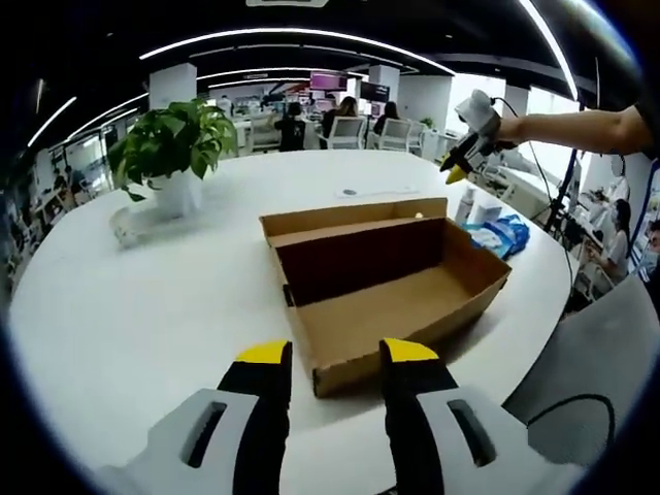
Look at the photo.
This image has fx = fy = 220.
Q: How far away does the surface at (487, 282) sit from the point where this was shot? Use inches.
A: 11.0 in
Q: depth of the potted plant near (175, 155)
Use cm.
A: 34.0 cm
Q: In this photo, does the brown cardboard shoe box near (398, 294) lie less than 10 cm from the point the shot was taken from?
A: no
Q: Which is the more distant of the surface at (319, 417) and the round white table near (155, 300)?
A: the round white table near (155, 300)
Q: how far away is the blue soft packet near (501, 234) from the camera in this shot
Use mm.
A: 426 mm
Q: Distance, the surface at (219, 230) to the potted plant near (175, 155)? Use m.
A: 0.201 m
